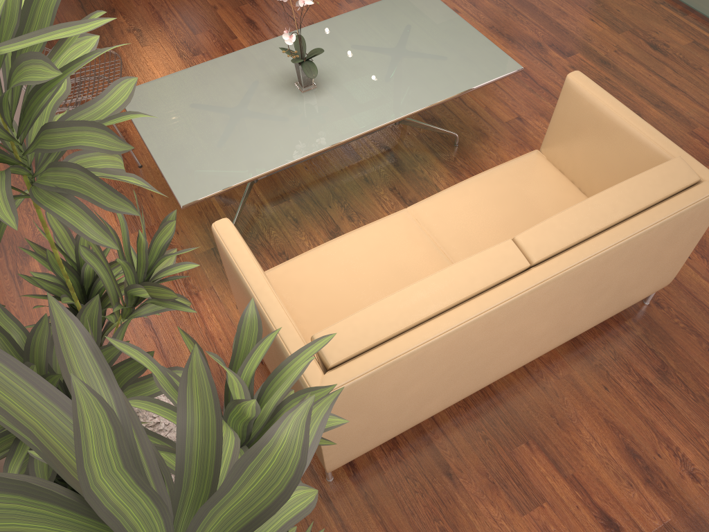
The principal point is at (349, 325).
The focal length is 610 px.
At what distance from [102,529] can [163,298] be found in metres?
1.08

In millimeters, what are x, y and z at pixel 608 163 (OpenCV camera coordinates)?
(1127, -703, 2660)

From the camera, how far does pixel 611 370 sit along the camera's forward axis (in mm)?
2779

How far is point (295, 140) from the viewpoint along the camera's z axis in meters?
2.88

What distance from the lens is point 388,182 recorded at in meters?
3.49

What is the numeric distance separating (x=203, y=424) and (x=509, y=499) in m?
1.95

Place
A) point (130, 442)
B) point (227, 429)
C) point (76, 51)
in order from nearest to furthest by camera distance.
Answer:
1. point (130, 442)
2. point (227, 429)
3. point (76, 51)

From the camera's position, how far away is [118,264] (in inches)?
72.6

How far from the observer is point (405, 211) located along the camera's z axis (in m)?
2.82

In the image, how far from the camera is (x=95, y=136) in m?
1.27

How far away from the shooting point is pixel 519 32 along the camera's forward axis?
425 centimetres

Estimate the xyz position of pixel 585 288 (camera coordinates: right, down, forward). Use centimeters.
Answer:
(89, -14, 230)

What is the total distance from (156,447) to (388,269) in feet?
5.25

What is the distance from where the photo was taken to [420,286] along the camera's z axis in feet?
6.70

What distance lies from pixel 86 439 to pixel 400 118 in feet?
8.96

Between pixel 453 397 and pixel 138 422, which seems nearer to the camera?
pixel 138 422

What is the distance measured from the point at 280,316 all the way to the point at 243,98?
5.04 feet

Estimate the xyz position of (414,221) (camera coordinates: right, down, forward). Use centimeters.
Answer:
(29, -47, 278)

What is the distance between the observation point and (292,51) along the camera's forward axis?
298cm

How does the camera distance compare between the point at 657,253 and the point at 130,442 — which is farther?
the point at 657,253

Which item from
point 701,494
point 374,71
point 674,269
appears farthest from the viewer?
point 374,71

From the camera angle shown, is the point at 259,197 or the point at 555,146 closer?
the point at 555,146

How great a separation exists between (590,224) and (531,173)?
2.63ft
